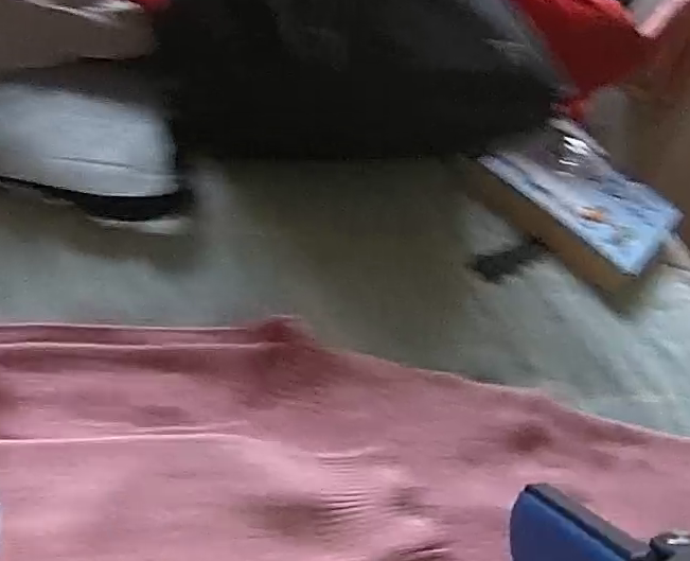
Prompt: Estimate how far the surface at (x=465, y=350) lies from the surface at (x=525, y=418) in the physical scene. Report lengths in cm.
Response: 7.6

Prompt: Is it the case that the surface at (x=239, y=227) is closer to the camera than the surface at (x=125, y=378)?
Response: No.

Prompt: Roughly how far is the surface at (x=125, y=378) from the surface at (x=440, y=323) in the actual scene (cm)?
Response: 24.0

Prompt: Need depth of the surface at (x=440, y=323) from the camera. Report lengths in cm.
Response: 54.9

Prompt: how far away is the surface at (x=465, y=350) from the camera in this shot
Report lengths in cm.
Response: 53.8

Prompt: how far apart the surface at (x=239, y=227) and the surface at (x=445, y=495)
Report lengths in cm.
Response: 23.6

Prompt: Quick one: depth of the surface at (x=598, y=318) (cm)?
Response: 67.1

